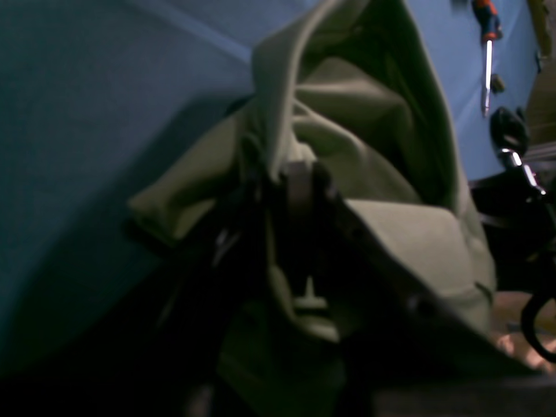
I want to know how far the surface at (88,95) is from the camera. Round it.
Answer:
12 cm, roughly.
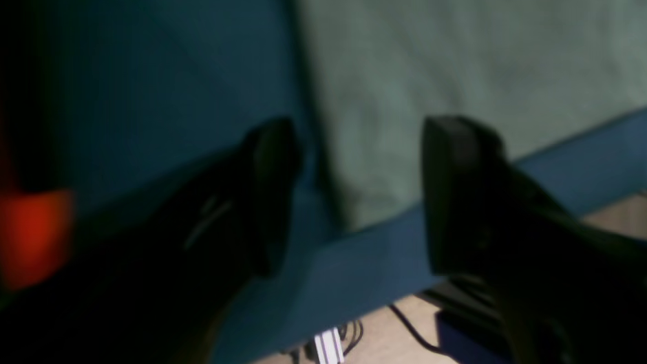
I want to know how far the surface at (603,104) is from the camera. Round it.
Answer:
16 cm, roughly.
